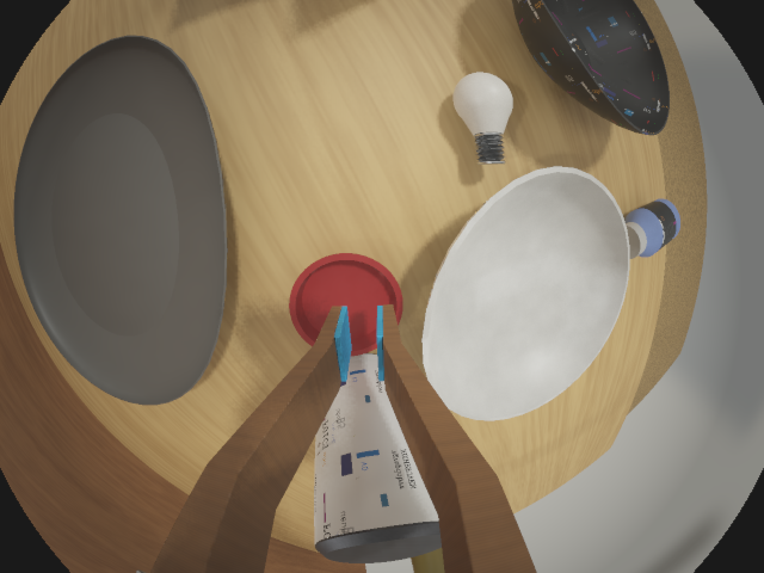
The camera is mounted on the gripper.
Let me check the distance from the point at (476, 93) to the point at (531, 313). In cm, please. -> Roughly 15.8 centimetres
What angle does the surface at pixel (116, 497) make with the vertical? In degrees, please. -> Roughly 0°
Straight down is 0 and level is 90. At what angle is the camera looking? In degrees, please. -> Roughly 23°
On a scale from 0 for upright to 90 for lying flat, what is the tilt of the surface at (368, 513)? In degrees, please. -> Roughly 0°
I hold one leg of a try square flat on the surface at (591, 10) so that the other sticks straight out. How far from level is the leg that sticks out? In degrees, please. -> Roughly 38°
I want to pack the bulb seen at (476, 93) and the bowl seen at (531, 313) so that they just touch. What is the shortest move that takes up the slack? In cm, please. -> Roughly 1.3 centimetres
